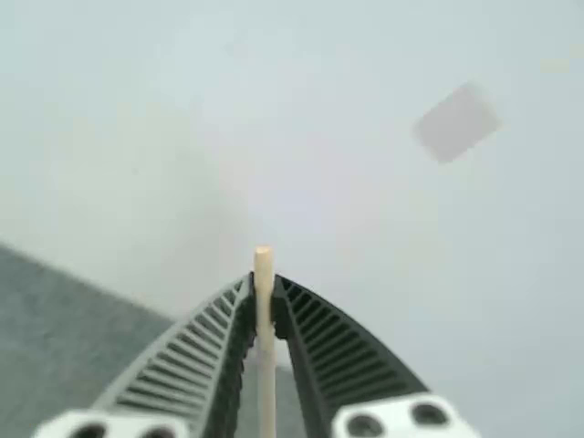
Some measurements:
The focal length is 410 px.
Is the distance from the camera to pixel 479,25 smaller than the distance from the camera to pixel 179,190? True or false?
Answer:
True
